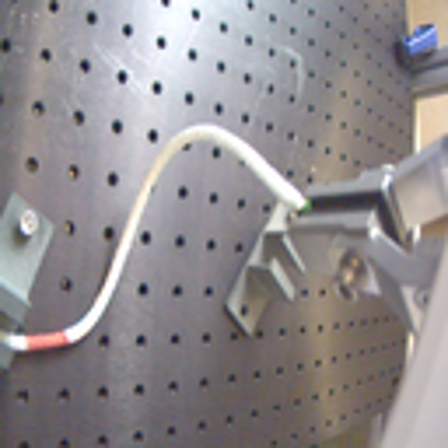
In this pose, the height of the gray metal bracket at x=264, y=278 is 29 millimeters.
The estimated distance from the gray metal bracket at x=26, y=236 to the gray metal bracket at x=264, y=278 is 163 millimeters.
